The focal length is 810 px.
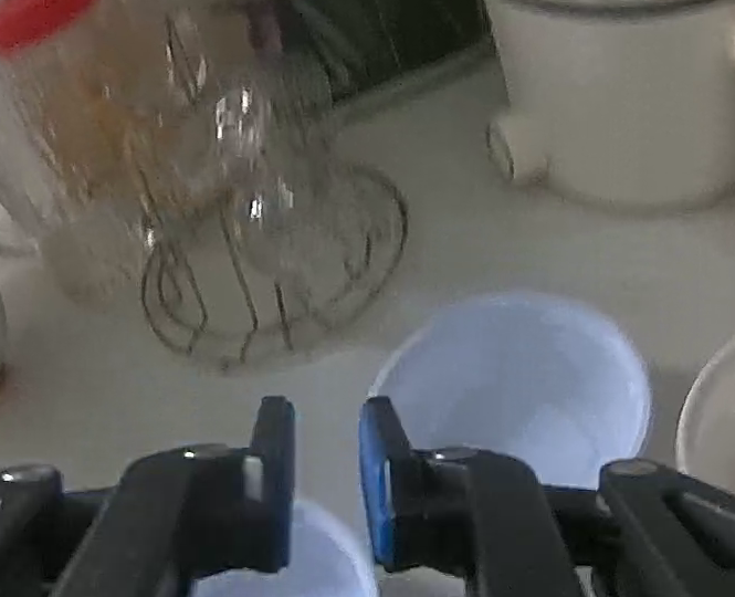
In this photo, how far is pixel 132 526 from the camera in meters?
0.077

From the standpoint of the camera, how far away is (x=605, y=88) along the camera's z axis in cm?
38.1

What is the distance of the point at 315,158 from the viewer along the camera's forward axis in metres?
0.398

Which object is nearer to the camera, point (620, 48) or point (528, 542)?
point (528, 542)

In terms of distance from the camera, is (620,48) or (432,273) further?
(432,273)

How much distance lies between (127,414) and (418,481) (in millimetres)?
373

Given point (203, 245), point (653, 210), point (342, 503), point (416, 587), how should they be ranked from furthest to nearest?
point (203, 245)
point (653, 210)
point (342, 503)
point (416, 587)

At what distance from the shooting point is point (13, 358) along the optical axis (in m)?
0.497

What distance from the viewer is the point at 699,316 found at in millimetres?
384

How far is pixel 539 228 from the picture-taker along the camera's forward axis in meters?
0.453

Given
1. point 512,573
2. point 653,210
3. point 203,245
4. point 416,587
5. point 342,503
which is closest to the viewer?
point 512,573

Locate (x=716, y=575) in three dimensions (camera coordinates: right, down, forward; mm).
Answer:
(32, 26, 67)

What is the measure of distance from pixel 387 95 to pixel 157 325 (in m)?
0.235

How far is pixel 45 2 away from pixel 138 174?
0.147m

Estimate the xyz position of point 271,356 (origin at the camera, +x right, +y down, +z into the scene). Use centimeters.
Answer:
(-5.3, 3.2, 44.2)

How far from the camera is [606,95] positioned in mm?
385

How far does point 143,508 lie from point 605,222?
401 millimetres

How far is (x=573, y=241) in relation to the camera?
0.441 metres

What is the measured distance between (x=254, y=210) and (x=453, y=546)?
31.3 cm

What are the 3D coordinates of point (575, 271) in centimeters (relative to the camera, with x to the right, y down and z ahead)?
(11.2, -1.3, 42.6)

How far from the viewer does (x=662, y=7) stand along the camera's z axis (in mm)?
338

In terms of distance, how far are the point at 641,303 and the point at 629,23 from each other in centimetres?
14.1

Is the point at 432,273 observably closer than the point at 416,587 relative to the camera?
No
